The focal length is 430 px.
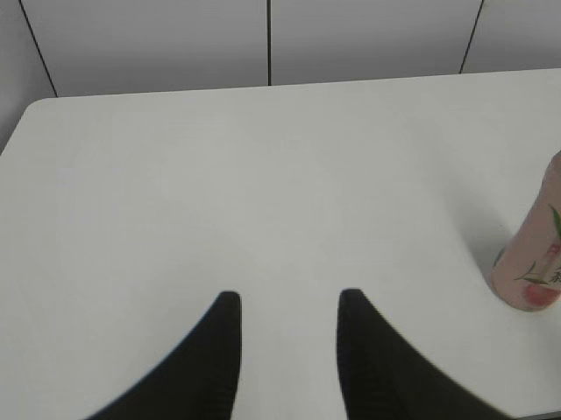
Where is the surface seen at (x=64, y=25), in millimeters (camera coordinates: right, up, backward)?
(-290, 230, -580)

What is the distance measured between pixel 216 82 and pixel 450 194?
0.387 metres

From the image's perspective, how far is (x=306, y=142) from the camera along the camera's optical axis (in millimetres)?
508

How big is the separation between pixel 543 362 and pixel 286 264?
0.677 feet

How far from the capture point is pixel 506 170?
475 millimetres

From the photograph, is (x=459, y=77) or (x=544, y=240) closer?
(x=544, y=240)

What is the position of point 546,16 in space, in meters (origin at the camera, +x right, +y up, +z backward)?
(0.390, 0.267, -0.638)

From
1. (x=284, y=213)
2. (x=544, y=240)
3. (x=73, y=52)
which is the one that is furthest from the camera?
(x=73, y=52)

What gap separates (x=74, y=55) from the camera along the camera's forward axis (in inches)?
23.94

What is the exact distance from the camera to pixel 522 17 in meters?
0.639

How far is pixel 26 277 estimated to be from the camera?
1.201 ft

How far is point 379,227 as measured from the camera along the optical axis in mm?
411

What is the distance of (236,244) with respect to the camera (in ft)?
1.293

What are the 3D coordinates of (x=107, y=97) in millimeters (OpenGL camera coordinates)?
(-230, 132, -572)

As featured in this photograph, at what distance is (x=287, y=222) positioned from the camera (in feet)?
1.359

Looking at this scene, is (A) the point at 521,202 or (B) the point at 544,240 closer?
(B) the point at 544,240

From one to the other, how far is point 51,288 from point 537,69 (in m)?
0.683

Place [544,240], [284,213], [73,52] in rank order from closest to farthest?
1. [544,240]
2. [284,213]
3. [73,52]

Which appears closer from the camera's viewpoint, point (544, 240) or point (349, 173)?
point (544, 240)

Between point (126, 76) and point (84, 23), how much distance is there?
0.282 ft

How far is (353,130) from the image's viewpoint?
52.5 cm

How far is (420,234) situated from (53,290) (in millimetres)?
324

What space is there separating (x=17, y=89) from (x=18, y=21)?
85 millimetres
